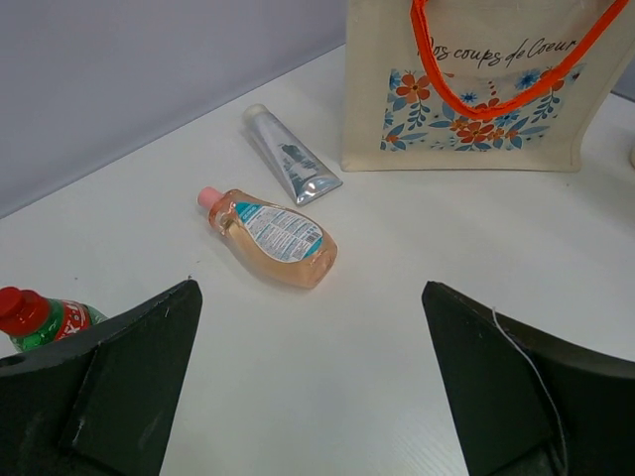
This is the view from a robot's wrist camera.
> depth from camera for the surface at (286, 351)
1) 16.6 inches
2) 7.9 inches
1
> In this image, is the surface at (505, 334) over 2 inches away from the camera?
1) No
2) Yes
2
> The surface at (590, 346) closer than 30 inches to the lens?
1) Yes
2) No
1
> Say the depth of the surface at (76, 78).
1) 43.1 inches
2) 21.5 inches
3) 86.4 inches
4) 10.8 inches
2
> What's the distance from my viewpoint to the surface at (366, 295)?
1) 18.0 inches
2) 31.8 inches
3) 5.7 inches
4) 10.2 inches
1
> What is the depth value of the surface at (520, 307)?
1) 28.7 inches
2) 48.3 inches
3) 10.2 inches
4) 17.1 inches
4
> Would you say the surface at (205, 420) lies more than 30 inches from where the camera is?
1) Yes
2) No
2
